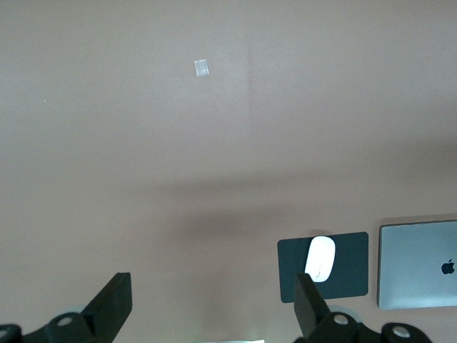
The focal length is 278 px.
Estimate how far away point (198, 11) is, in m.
0.524
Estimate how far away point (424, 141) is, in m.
0.578
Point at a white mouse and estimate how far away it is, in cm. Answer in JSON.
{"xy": [321, 258], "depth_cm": 61.5}
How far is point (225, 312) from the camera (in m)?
0.662
